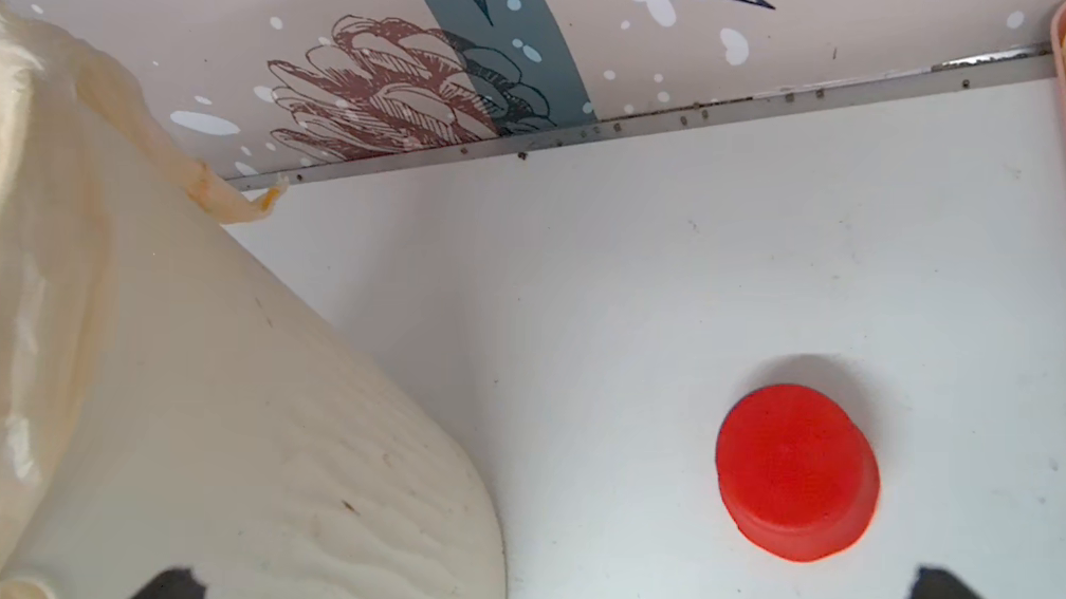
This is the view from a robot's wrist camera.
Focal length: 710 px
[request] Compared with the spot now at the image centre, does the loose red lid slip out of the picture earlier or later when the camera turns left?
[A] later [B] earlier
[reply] B
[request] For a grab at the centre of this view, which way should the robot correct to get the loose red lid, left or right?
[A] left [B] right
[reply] B
